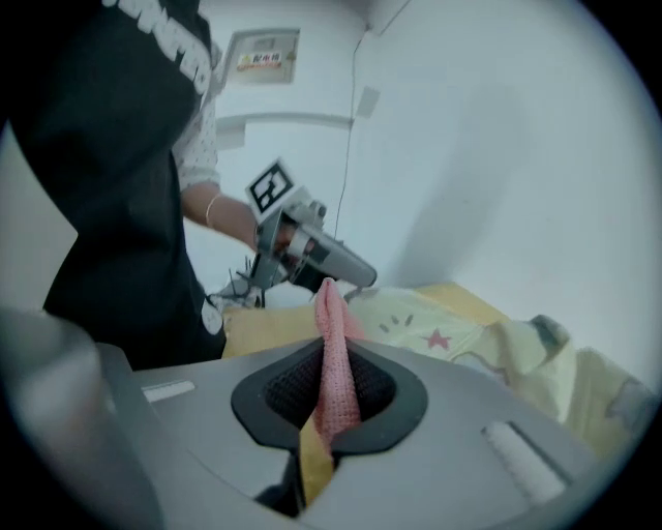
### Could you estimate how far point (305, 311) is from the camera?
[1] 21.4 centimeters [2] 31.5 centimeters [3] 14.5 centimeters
2

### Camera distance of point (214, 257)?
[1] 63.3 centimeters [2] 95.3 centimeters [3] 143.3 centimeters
2

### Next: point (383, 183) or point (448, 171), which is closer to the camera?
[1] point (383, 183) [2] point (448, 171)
2

